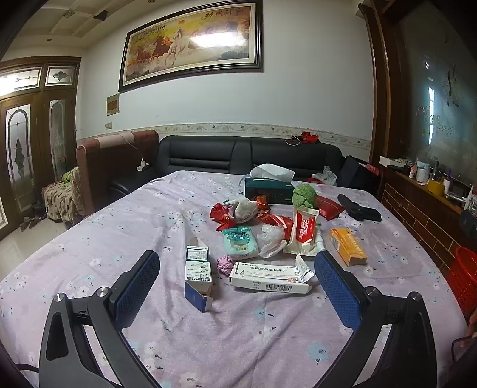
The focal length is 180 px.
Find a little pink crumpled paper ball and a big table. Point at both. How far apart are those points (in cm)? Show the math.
Little pink crumpled paper ball: pixel (225, 264), depth ≈ 26.5 cm
Big table: pixel (124, 226), depth ≈ 35.9 cm
Difference across the image ≈ 24.2 cm
Depth difference = 35.9 − 26.5 = 9.4 cm
Distance = √(difference across the image² + depth difference²) = √(24.2² + 9.4²) = 26.0 cm
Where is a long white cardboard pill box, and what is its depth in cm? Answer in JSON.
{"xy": [270, 278], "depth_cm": 24.1}
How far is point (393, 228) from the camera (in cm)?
37.9
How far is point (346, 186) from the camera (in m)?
1.222
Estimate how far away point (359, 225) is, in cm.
39.8
